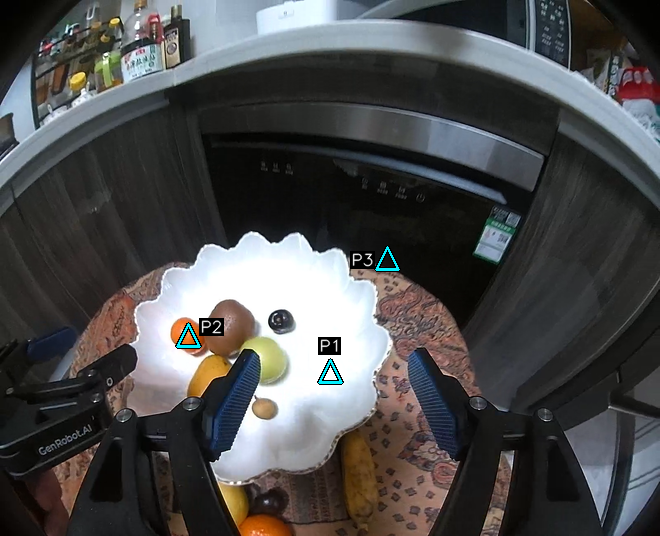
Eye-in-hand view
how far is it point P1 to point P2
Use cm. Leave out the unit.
16.3

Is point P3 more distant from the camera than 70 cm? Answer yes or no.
no

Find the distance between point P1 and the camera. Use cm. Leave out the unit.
25.9

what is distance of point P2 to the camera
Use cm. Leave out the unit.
24.7

